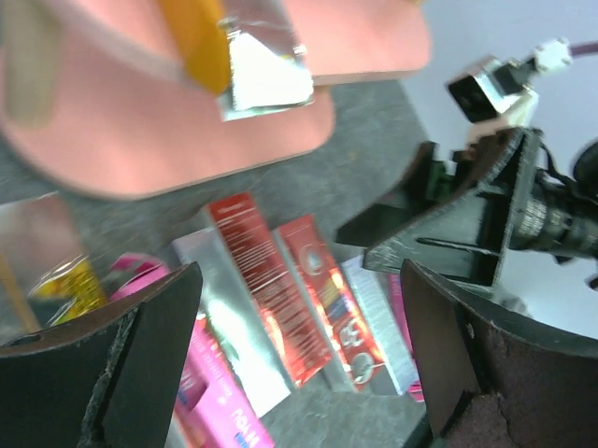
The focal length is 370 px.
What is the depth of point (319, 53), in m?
0.265
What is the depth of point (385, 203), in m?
0.321
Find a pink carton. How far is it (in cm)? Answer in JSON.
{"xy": [212, 406], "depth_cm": 25.4}
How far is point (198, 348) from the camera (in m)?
0.262
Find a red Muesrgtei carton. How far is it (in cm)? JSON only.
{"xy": [334, 305], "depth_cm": 40.2}
